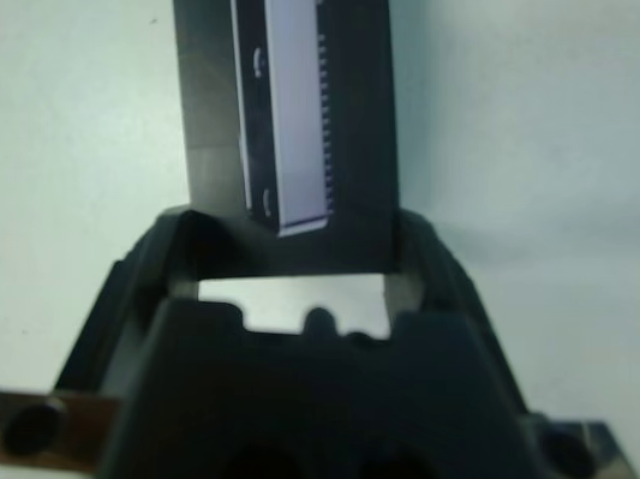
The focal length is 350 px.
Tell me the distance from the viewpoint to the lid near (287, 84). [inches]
3.8 in
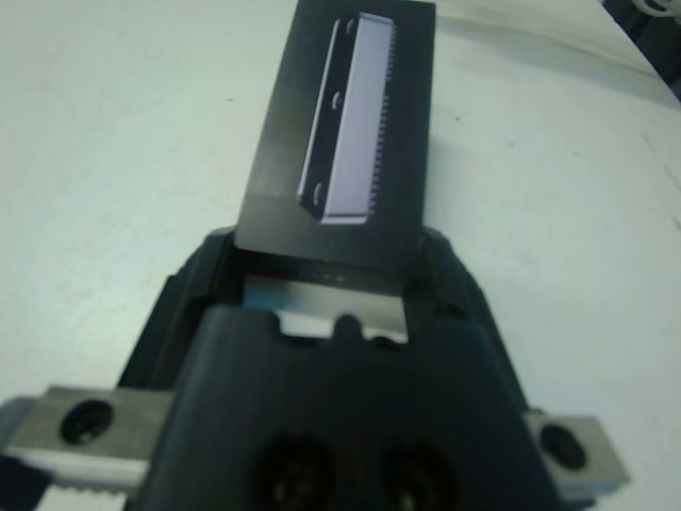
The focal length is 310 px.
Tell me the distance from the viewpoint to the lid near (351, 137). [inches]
4.0 in
